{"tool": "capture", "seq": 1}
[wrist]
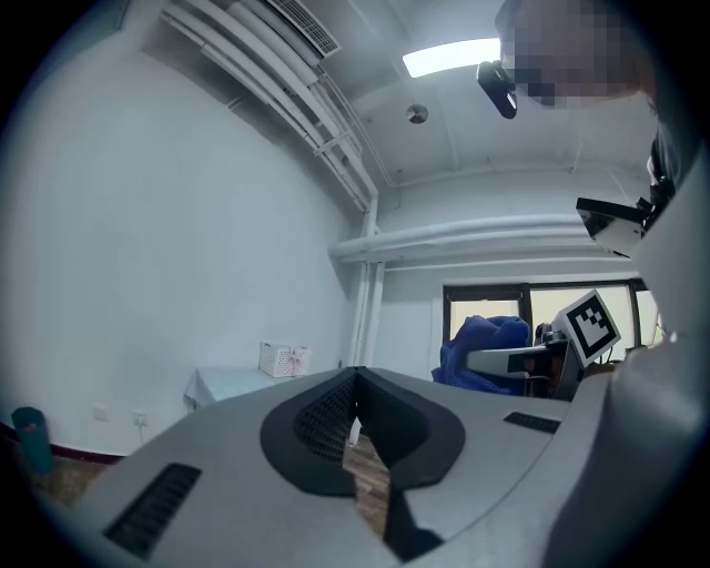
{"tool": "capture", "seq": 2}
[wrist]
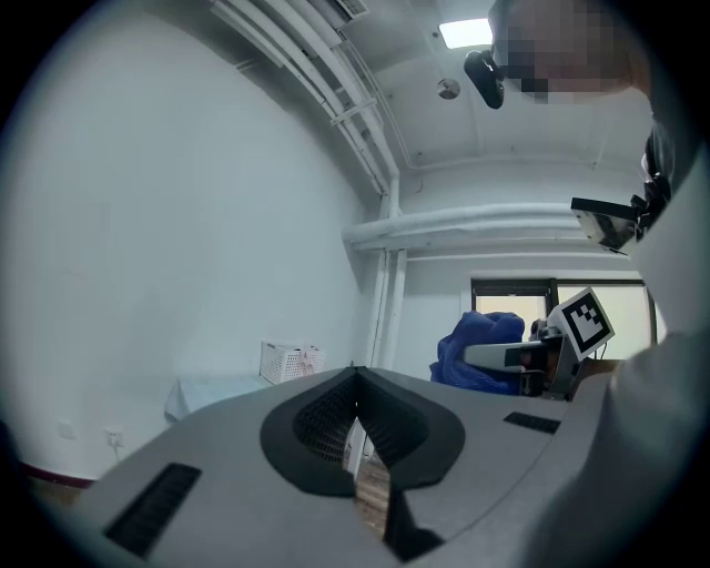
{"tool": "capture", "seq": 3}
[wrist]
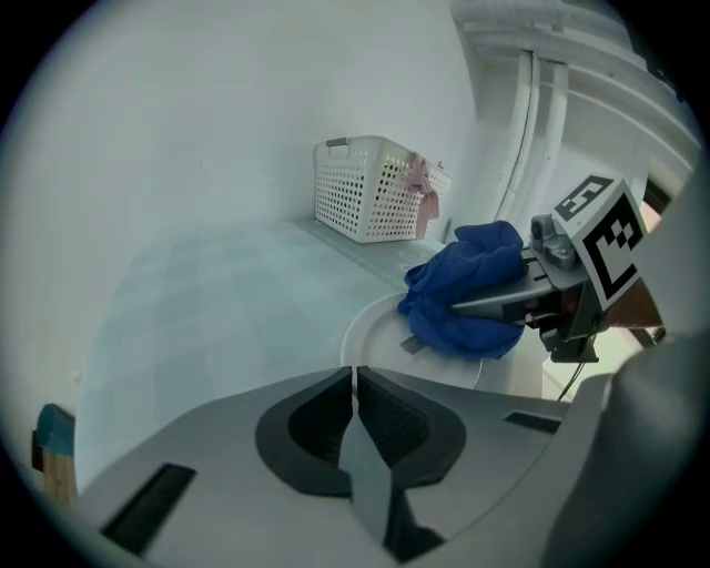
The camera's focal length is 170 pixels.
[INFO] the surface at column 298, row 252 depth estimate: 1.0 feet
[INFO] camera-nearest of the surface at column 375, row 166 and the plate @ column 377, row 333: the plate @ column 377, row 333
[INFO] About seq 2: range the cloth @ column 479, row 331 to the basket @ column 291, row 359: 2.9 feet
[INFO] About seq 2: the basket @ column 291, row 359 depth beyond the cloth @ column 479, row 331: 2.1 feet
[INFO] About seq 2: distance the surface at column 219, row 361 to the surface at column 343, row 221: 5.1 feet
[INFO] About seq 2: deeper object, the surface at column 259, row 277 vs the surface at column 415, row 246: the surface at column 415, row 246
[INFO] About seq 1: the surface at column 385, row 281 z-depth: 6.6 feet
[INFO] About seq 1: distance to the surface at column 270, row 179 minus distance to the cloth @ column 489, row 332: 3.6 feet
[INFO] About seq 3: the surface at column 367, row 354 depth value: 0.5 feet
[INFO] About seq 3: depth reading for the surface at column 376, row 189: 1.0 feet
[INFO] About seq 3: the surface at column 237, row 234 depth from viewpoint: 1.1 feet
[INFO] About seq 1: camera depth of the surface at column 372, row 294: 6.3 feet
